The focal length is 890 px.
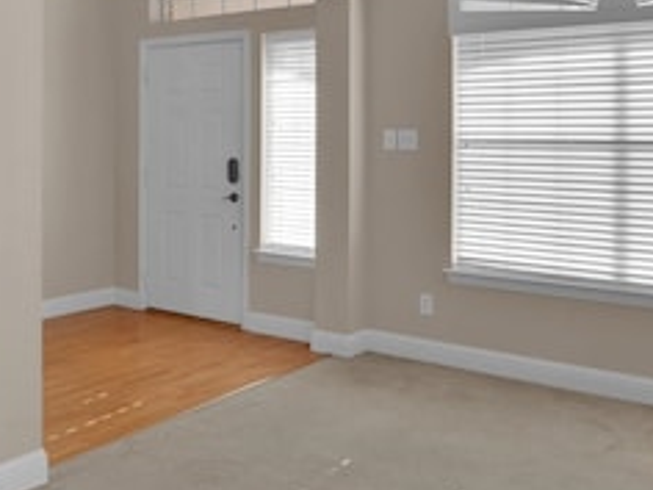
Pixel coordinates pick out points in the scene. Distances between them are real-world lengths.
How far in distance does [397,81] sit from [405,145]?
380 mm

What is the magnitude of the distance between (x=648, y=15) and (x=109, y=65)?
12.3 feet

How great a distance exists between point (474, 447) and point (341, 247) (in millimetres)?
1689

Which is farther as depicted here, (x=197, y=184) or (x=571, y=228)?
(x=197, y=184)

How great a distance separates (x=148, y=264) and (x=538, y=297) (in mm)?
2863

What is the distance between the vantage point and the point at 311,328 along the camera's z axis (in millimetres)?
5812

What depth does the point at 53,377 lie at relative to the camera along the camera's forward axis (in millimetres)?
4722

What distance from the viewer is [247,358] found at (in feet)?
17.6

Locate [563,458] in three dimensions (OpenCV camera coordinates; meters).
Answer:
(0.94, 0.86, 4.00)

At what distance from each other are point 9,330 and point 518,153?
296cm

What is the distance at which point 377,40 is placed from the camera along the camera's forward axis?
5356 millimetres

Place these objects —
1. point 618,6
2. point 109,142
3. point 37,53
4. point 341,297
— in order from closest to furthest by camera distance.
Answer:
point 37,53 → point 618,6 → point 341,297 → point 109,142

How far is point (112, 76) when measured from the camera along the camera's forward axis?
653cm

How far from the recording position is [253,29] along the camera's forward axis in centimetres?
588

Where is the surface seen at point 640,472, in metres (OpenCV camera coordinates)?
(1.21, 0.88, 3.91)

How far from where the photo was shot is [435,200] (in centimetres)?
530

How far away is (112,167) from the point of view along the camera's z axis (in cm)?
662

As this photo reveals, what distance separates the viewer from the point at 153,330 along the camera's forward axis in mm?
5951

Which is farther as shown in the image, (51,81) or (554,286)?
(51,81)

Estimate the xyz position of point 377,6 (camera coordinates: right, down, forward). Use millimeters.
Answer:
(290, -1430, 5329)

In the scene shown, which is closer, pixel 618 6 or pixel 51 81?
pixel 618 6

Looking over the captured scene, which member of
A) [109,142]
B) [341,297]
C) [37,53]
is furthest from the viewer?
[109,142]

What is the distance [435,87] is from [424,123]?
22 cm
